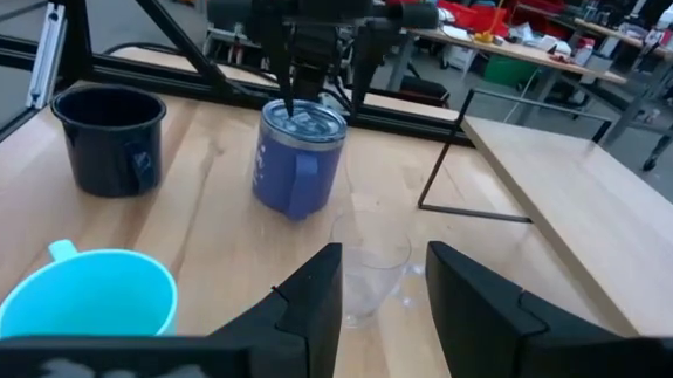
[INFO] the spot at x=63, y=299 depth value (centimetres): 23.8
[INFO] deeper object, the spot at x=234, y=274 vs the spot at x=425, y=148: spot at x=425, y=148
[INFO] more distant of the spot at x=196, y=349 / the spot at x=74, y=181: spot at x=74, y=181
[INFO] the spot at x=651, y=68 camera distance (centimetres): 298.7
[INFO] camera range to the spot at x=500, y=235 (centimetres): 52.1
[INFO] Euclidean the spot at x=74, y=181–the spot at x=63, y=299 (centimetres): 22.3
